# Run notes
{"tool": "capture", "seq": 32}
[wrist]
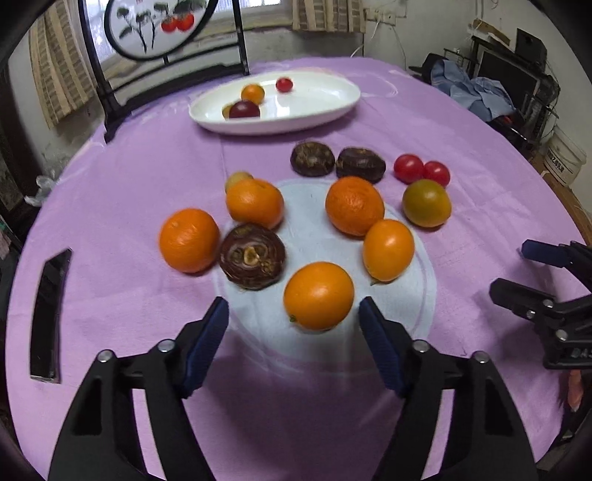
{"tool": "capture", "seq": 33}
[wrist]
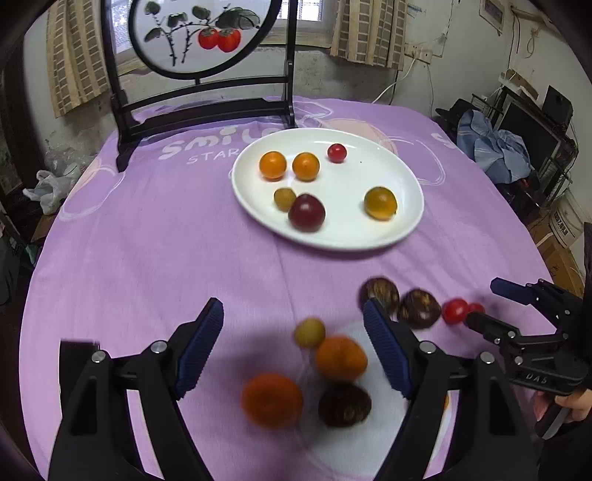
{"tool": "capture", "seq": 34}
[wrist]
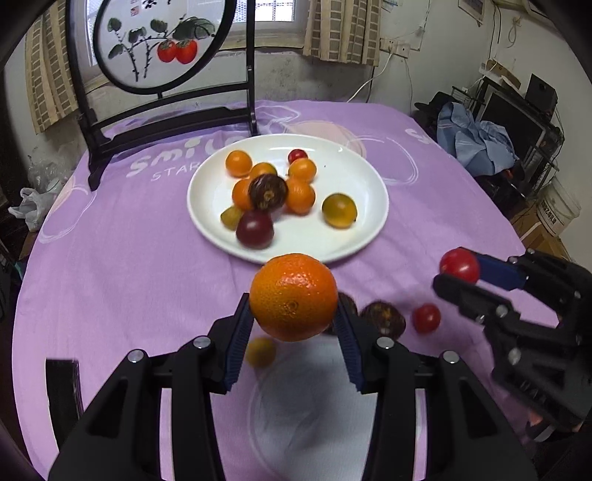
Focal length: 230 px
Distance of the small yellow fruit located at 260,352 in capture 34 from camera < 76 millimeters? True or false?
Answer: false
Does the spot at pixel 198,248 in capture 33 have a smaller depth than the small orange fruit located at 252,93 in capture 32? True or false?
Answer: true
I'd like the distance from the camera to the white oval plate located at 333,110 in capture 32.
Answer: roughly 223 millimeters
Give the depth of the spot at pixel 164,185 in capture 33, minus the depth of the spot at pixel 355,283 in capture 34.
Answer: 61 millimeters
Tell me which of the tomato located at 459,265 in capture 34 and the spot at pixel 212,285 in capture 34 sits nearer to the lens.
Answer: the tomato located at 459,265 in capture 34
